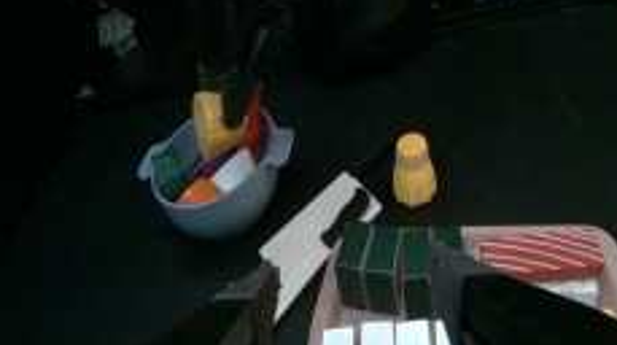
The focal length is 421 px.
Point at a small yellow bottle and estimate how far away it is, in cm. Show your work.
Position in the image: (413, 168)
Endpoints: (394, 169), (434, 169)
Apparent size = 434 − 394 = 40 px
True size ≈ 3.6 cm
Depth = focal length × true size / apparent size = 421 × 3.6 / 40 = 37.9 cm
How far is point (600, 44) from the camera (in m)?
0.464
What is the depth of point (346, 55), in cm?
52.5
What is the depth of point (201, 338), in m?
0.095
